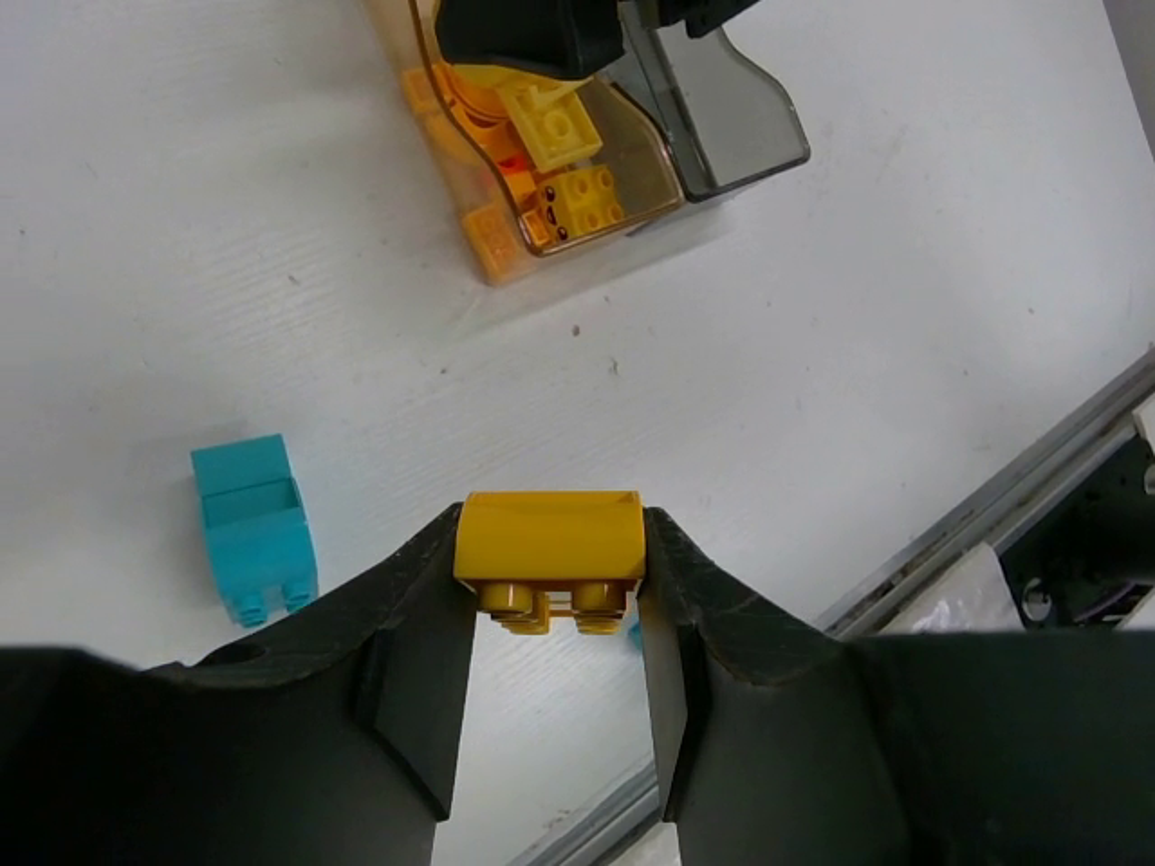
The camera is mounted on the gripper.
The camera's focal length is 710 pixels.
To drag a cursor across this photo from the teal lego near column 258, row 542 to the yellow lego brick near column 580, row 206, which way would you move the mouse, right or left?
Right.
Consider two statements: the teal lego near column 258, row 542 is to the right of the yellow lego brick near column 580, row 206, and the teal lego near column 258, row 542 is to the left of the yellow lego brick near column 580, row 206. Which statement fails, the first claim or the second claim?
The first claim.
To crop the teal lego near column 258, row 542 out of the photo while keeping the yellow lego brick near column 580, row 206, which edge should you trim from: top or bottom?
Bottom.
